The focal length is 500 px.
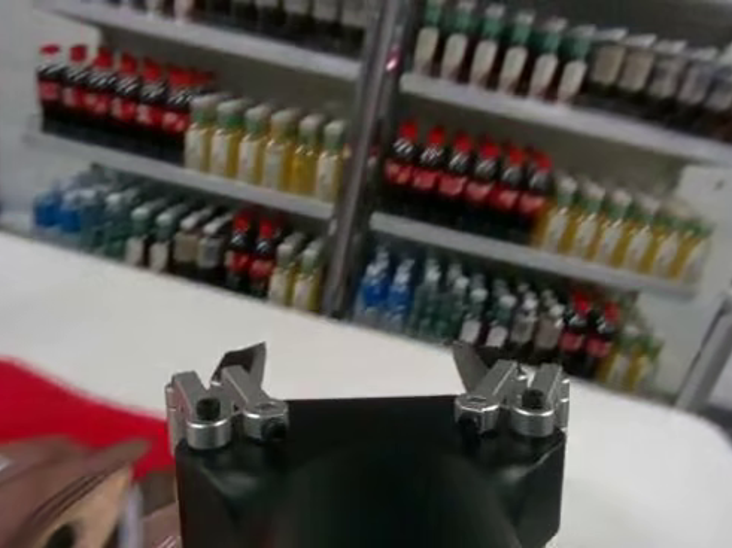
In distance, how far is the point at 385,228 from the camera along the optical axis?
1298mm

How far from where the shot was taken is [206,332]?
18.35 inches

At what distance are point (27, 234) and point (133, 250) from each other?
0.34 m

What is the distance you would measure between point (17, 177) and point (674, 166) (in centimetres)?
199.4

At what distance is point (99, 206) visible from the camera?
1415mm

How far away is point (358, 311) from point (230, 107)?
2.129 ft

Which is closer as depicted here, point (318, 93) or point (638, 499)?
point (638, 499)

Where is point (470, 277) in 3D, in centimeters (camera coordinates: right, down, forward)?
(31.4, 1.1, 148.6)

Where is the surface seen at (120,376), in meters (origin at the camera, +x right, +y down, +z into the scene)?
(-0.191, 0.079, 0.383)

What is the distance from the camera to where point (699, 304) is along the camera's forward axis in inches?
52.46

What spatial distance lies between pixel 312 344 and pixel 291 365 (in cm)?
4.5

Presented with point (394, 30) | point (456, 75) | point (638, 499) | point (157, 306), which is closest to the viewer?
point (638, 499)

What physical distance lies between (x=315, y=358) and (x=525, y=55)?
104.6 cm

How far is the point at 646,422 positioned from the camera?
1.565 feet

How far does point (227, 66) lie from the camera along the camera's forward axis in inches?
61.37

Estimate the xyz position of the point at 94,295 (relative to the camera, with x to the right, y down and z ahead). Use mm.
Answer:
(-266, 21, 485)

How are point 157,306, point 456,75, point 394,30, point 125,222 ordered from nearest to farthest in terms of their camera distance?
point 157,306, point 394,30, point 456,75, point 125,222

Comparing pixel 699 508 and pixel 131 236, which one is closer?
pixel 699 508

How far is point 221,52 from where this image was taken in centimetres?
153.6

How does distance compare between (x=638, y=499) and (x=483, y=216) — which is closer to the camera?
(x=638, y=499)

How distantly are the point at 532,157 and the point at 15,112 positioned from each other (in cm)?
145.2

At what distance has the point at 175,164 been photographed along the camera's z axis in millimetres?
1349

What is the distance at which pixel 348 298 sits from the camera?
1387 millimetres
